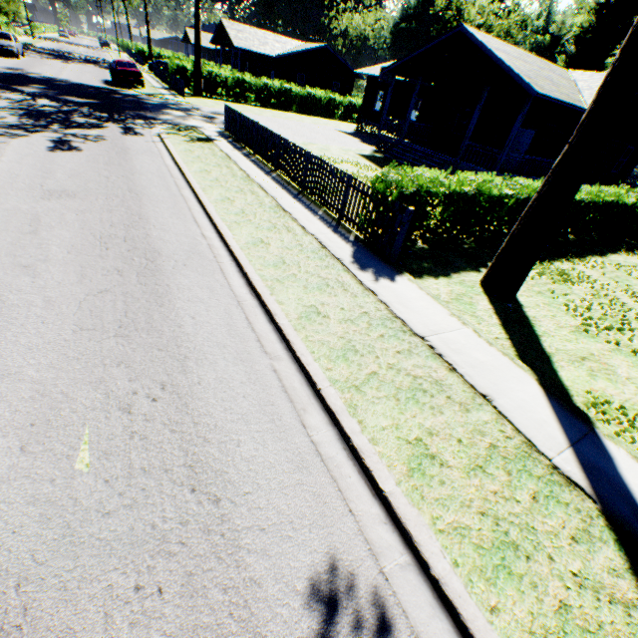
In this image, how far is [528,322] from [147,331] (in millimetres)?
6985

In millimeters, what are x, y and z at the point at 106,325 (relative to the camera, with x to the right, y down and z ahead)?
(-2843, 87, 4262)

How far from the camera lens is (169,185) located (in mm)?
9070

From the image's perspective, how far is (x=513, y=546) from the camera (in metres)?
2.88

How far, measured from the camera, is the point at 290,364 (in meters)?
4.35

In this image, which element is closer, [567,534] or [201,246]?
[567,534]

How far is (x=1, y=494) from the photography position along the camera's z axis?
2.56 m

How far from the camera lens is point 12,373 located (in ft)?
11.3

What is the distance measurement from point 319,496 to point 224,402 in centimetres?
146

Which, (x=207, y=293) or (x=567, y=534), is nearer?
(x=567, y=534)

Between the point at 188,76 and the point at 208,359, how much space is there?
3546 centimetres

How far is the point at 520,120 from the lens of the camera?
48.7ft

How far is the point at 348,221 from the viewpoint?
887cm

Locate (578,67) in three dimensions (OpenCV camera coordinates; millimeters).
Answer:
(34216, -33165, 42031)

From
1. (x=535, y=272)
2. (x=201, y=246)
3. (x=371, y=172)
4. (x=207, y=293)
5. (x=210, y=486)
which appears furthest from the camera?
(x=371, y=172)

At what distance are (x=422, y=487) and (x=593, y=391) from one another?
3.91m

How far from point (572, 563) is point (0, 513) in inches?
189

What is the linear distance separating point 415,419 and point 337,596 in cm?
195

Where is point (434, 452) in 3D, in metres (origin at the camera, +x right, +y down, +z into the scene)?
(1.27, 1.47, 3.52)

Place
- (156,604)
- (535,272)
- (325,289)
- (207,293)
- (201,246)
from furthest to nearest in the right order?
(535,272) > (201,246) > (325,289) > (207,293) > (156,604)

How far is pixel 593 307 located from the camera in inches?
305

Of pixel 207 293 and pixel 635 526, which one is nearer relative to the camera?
pixel 635 526

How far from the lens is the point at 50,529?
245 centimetres
